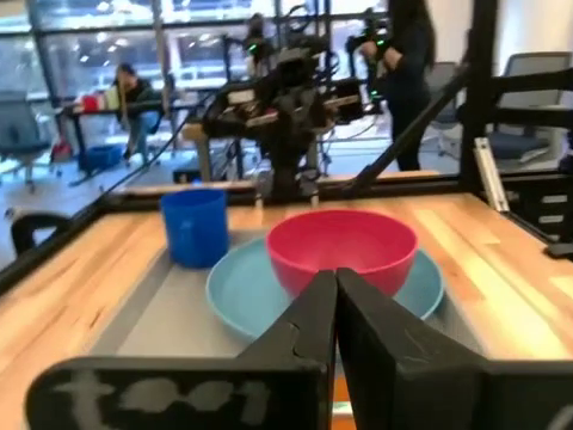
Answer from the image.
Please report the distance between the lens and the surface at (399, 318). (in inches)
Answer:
Around 2.9 in.
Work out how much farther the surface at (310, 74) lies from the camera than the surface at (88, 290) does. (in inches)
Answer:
Around 3.3 in.
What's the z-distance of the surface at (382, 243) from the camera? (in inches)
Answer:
Around 17.0 in.
